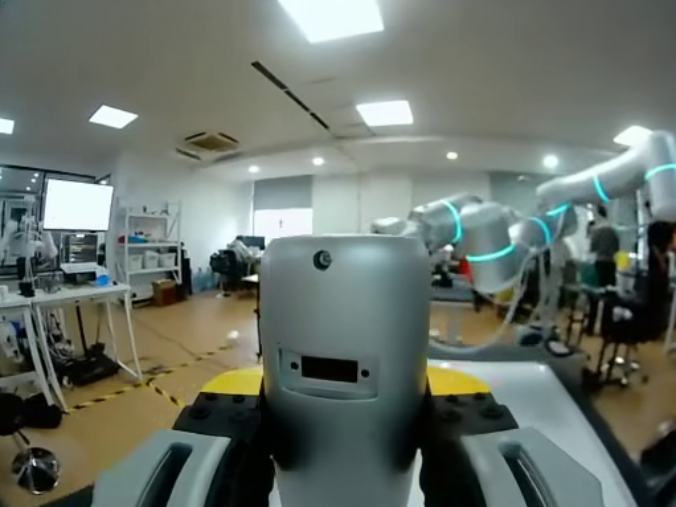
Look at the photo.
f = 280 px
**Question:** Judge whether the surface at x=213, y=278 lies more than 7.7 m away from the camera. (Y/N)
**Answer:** N

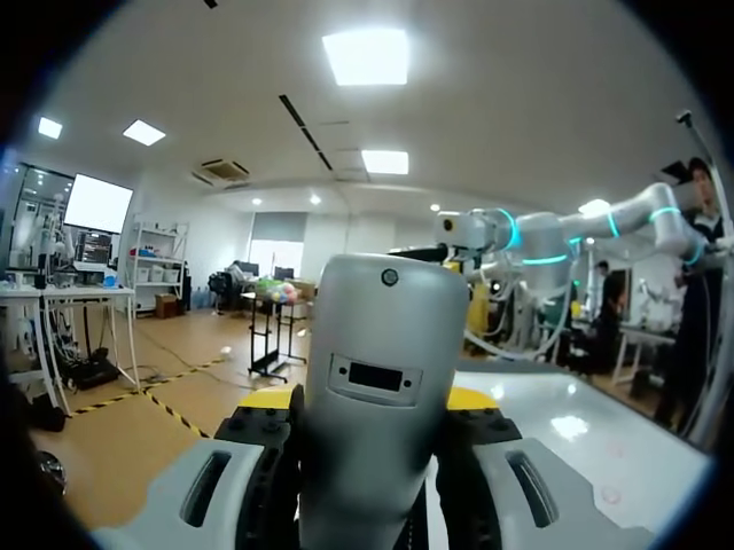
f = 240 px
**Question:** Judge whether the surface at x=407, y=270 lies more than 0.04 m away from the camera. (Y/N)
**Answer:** Y

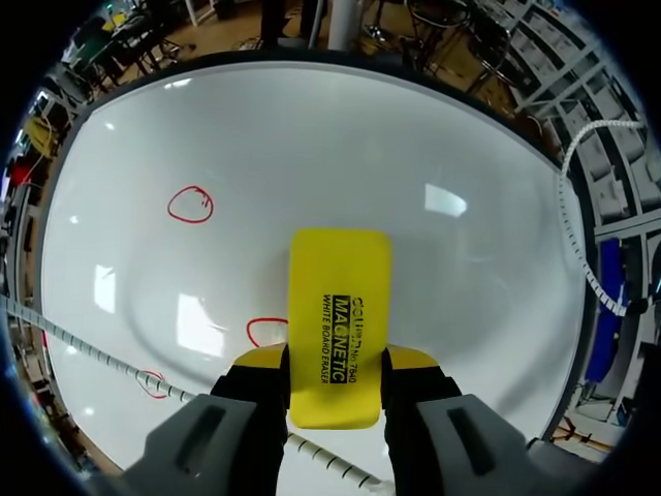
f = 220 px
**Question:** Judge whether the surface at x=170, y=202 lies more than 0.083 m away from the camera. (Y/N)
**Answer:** Y

